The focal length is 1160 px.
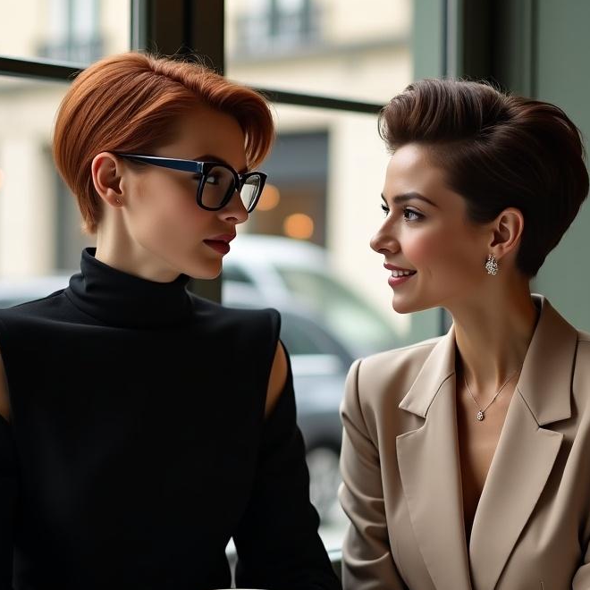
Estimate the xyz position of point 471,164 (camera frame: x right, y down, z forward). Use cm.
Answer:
(28, -21, 186)

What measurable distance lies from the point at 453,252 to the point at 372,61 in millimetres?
2740

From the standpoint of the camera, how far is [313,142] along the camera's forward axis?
532 cm

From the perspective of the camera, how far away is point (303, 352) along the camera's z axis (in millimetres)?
5661

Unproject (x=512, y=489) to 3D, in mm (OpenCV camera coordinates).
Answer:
(332, 297, 1762)

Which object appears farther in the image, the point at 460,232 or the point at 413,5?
the point at 413,5

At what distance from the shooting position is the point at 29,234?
753 cm

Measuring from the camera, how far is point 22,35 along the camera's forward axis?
6.02 meters

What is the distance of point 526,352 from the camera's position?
188 cm

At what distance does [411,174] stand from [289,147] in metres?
2.64

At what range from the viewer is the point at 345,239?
283 inches

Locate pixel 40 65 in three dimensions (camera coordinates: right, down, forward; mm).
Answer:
(-460, -415, 2131)

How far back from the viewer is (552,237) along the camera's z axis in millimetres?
1937

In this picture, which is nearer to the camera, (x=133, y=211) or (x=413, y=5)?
(x=133, y=211)

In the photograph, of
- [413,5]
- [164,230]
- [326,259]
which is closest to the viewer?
[164,230]

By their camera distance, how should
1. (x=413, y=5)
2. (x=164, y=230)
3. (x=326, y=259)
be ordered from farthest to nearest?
(x=326, y=259), (x=413, y=5), (x=164, y=230)

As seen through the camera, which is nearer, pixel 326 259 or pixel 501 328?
pixel 501 328

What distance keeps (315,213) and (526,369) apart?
21.7 feet

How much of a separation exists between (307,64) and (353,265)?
1.19m

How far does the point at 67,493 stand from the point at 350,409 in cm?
55

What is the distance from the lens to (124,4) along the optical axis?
237cm

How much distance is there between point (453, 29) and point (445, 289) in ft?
4.47

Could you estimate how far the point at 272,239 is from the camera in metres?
7.40
